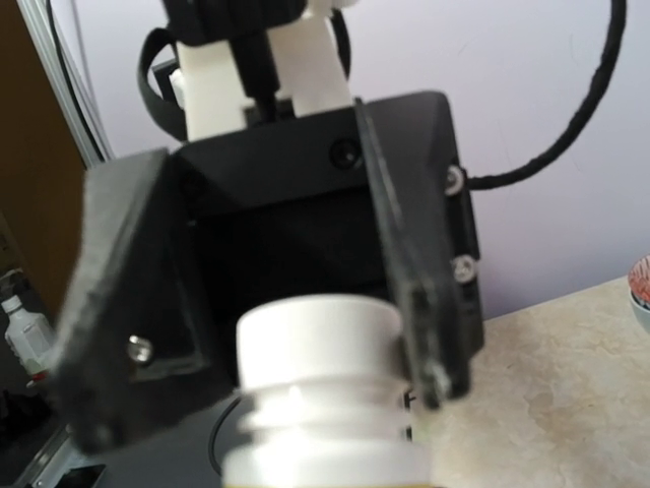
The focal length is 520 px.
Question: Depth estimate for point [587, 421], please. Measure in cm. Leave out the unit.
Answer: 42

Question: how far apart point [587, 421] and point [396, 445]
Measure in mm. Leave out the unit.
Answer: 441

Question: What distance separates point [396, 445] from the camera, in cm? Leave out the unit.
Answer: 7

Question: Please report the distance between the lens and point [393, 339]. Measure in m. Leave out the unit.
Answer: 0.08

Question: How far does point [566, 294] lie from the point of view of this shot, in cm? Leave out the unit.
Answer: 68

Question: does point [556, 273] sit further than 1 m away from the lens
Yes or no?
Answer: no

